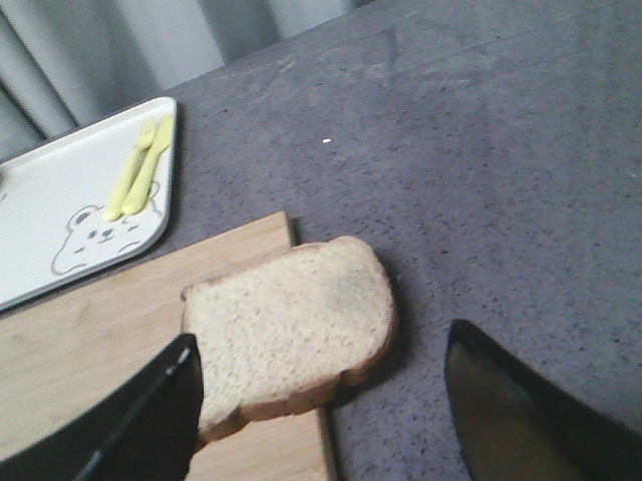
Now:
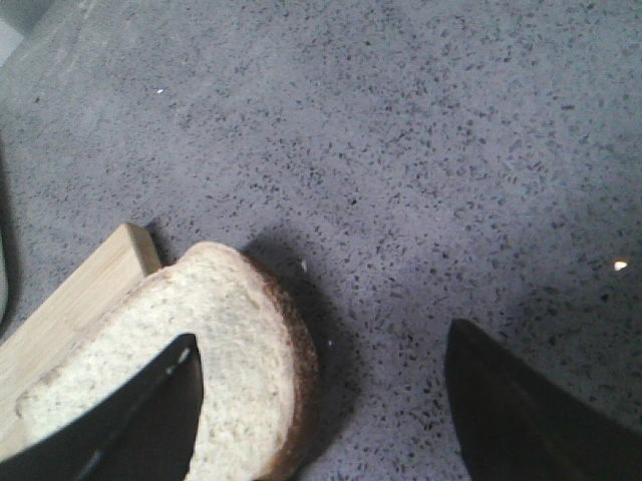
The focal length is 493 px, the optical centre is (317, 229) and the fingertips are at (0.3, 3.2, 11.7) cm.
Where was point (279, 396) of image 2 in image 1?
[377, 331]
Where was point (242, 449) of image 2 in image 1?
[344, 352]
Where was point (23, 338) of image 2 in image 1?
[182, 256]
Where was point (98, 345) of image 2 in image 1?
[257, 272]
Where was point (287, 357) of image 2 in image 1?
[388, 313]
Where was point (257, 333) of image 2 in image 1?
[371, 295]
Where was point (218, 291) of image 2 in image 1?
[351, 266]
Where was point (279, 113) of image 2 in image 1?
[410, 184]
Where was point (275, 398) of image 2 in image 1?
[374, 331]
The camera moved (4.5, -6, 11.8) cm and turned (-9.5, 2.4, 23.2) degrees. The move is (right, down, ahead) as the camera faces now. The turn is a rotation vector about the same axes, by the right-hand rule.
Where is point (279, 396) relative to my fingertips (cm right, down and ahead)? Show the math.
Same point in image 1: (377, 331)
Lens distortion: small
With the camera's turn undone = (377, 331) rotated by (9.5, -2.4, -23.2) degrees = (374, 223)
Shift in y = 223 − 396 = -173 px
Pixels from centre = 223 − 229 = -6 px
Depth = (focal length × move down − pixels from centre × move ahead) ÷ shift = (493 × (-6) − (-6) × 11.8) ÷ (-173) = (-2958 − (-70.8)) ÷ (-173) = -2887.2 ÷ (-173) = 16.7 cm
Right of the camera = (x − centre x) × depth ÷ focal length = (279 − 317) × 16.7 ÷ 493 = -1.3 cm
Down from the camera = (y − centre y) × depth ÷ focal length = (396 − 229) × 16.7 ÷ 493 = 5.7 cm
From the fingertips = (right, down, depth) − fingertips = (-1.3, 5.7, 16.7) − (0.3, 3.2, 11.7) = (-1.6, 2.5, 5.0) cm
Would the fingertips close on that exact spot? no
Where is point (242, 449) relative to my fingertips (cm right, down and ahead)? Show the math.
Same point in image 1: (344, 352)
Lens distortion: small
With the camera's turn undone = (344, 352) rotated by (9.5, -2.4, -23.2) degrees = (352, 254)
Shift in y = 254 − 449 = -195 px
Pixels from centre = 254 − 229 = 25 px
Depth = (focal length × move down − pixels from centre × move ahead) ÷ shift = (493 × (-6) − 25 × 11.8) ÷ (-195) = (-2958 − 295) ÷ (-195) = -3253 ÷ (-195) = 16.7 cm
Right of the camera = (x − centre x) × depth ÷ focal length = (242 − 317) × 16.7 ÷ 493 = -2.5 cm
Down from the camera = (y − centre y) × depth ÷ focal length = (449 − 229) × 16.7 ÷ 493 = 7.5 cm
From the fingertips = (right, down, depth) − fingertips = (-2.5, 7.5, 16.7) − (0.3, 3.2, 11.7) = (-2.8, 4.3, 5.0) cm
Would the fingertips close on that exact spot? no
